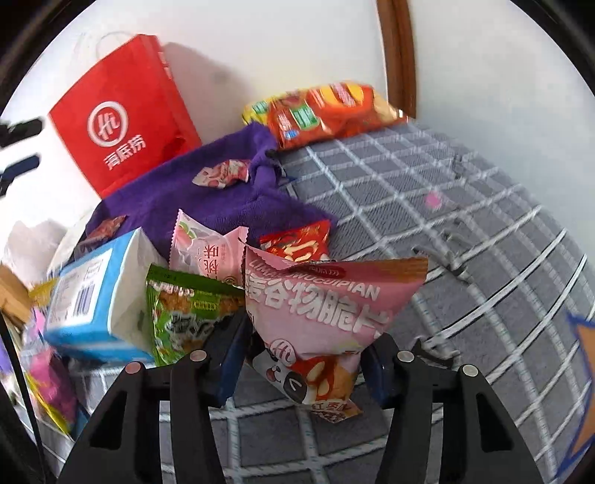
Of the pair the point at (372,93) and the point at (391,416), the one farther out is the point at (372,93).
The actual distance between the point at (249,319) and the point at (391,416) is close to 8.7 centimetres.
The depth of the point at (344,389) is 7.6 centimetres.
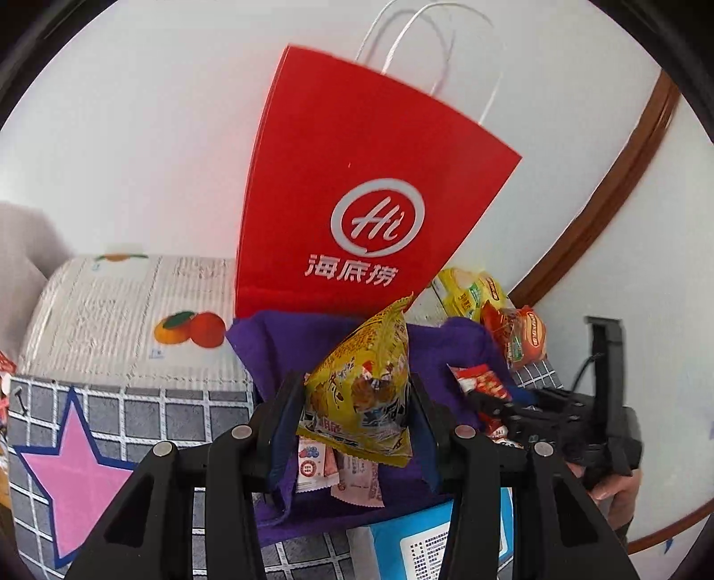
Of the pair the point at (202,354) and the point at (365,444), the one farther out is the point at (202,354).
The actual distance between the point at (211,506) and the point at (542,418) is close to 21.5 centimetres.
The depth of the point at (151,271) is 27.8 centimetres.
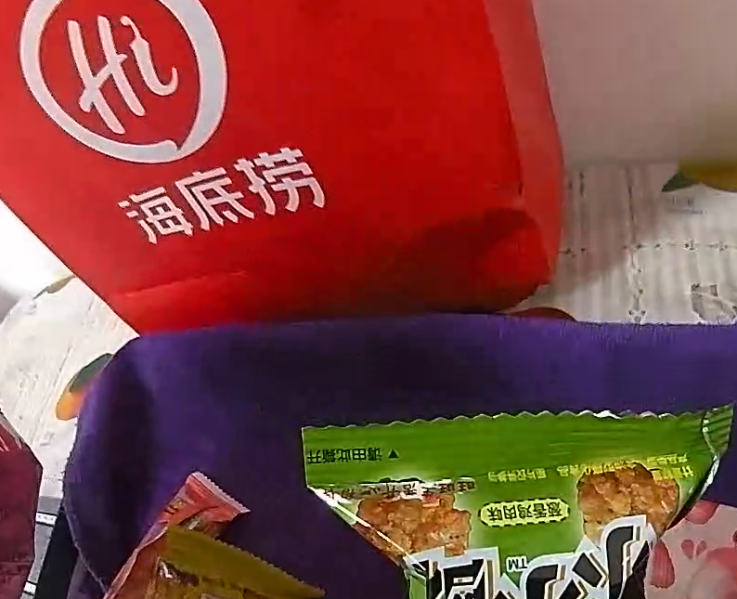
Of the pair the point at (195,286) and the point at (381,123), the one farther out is the point at (195,286).
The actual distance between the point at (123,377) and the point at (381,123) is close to 17.4 centimetres.
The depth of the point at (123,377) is 26.0 centimetres.
